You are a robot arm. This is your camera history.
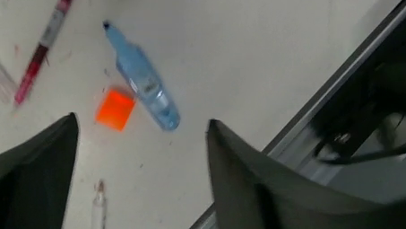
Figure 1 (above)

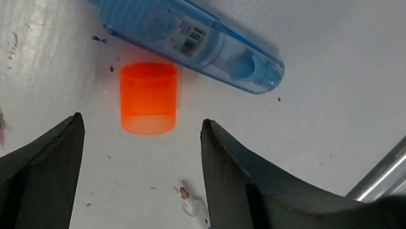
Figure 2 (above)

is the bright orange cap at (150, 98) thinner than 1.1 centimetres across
nope

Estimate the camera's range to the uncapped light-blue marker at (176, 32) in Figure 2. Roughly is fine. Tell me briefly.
About 14 centimetres.

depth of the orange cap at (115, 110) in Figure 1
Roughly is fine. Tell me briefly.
About 31 centimetres from the camera.

